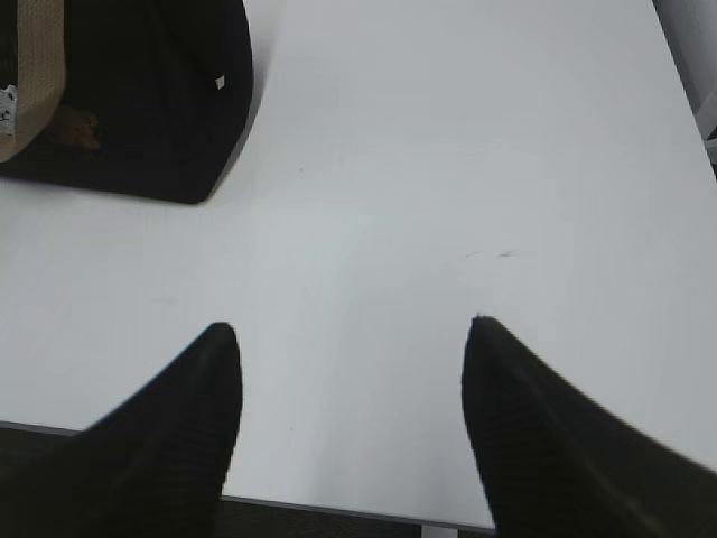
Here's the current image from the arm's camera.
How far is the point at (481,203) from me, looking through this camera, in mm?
422
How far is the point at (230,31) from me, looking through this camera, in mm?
402
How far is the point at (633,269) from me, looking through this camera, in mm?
391
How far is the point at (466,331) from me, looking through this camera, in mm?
360
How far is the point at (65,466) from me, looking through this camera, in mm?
69
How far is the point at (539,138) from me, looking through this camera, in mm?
463
